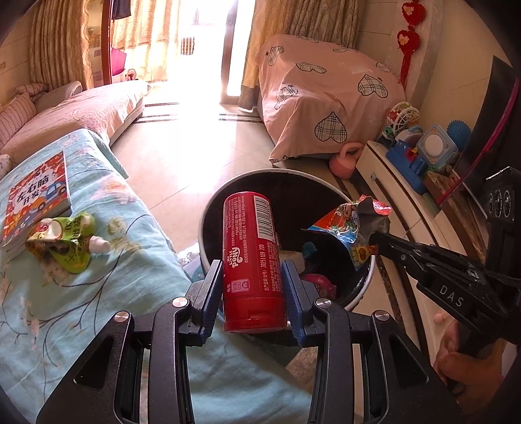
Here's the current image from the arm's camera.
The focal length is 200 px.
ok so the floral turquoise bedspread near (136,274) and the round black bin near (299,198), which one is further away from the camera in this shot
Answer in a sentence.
Between the floral turquoise bedspread near (136,274) and the round black bin near (299,198), the more distant from the lens is the round black bin.
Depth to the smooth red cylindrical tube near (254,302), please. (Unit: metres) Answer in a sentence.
Looking through the camera, the smooth red cylindrical tube near (254,302) is about 0.091 metres away.
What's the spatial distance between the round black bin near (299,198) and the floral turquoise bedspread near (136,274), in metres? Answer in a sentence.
The round black bin near (299,198) and the floral turquoise bedspread near (136,274) are 0.236 metres apart.
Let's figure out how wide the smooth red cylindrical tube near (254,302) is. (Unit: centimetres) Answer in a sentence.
For the smooth red cylindrical tube near (254,302), the width is 3.1 centimetres.
